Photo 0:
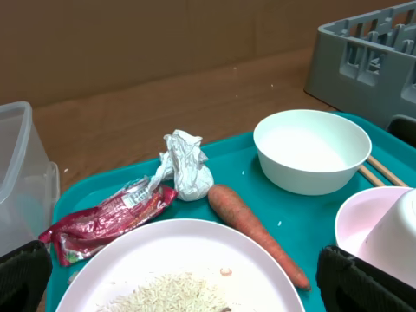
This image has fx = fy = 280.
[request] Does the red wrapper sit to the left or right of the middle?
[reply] left
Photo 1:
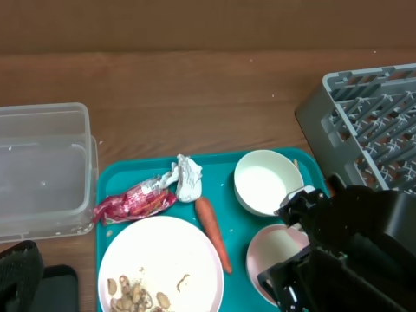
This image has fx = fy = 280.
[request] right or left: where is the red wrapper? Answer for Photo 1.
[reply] left
